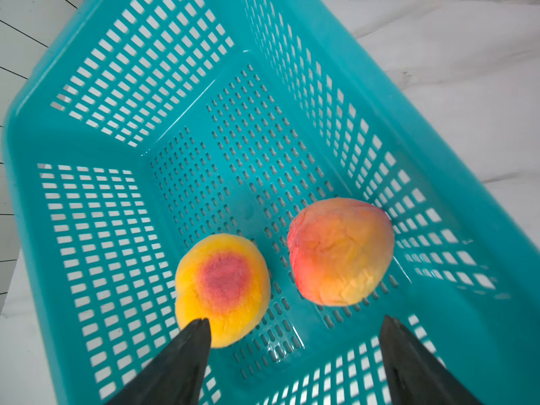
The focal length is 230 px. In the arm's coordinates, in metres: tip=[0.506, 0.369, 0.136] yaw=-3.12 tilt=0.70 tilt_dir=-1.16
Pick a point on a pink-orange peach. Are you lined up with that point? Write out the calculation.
Pink-orange peach: pixel (340, 250)
Going straight down, the gripper lands at: (318, 304)
Error right in the picture ≈ 0.015 m
Error up in the picture ≈ 0.031 m
Picture right, in the arm's axes = (cos(yaw), sin(yaw)) = (cos(-3.12), sin(-3.12)) = (-1.000, -0.022)
Picture up, in the arm's axes = (-sin(yaw), cos(yaw)) = (0.022, -1.000)
Move = error right × picture right + error up × picture up = 0.015 × (-1.000, -0.022) + 0.031 × (0.022, -1.000) = (-0.014, -0.031) m
Target = tip + move = (0.506, 0.369) + (-0.014, -0.031) = (0.492, 0.338) m
Length of the move = √((-0.014)² + (-0.031)²) = 0.034 m
Lined up (within 0.02 m)? 0.034 ≥ 0.02, so no
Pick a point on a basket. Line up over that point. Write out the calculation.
Basket: pixel (83, 217)
Going straight down, the gripper lands at: (318, 304)
Error right in the picture ≈ -0.221 m
Error up in the picture ≈ 0.056 m
Picture right, in the arm's axes = (cos(yaw), sin(yaw)) = (cos(-3.12), sin(-3.12)) = (-1.000, -0.022)
Picture up, in the arm's axes = (-sin(yaw), cos(yaw)) = (0.022, -1.000)
Move = error right × picture right + error up × picture up = -0.221 × (-1.000, -0.022) + 0.056 × (0.022, -1.000) = (0.222, -0.051) m
Target = tip + move = (0.506, 0.369) + (0.222, -0.051) = (0.728, 0.318) m
Length of the move = √(0.222² + (-0.051)²) = 0.228 m
Already lined up (within 0.02 m)? 0.228 ≥ 0.02, so no
